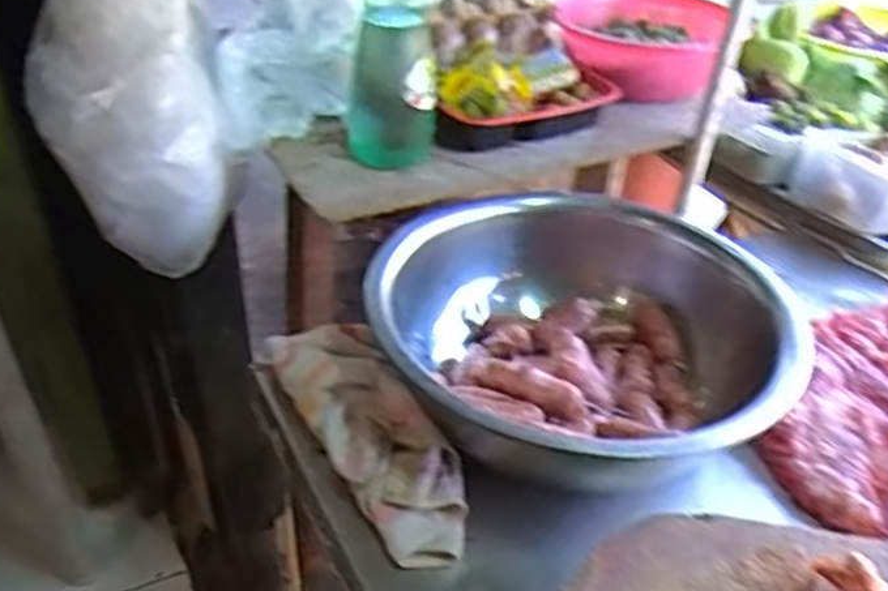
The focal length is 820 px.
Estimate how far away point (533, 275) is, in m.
0.682
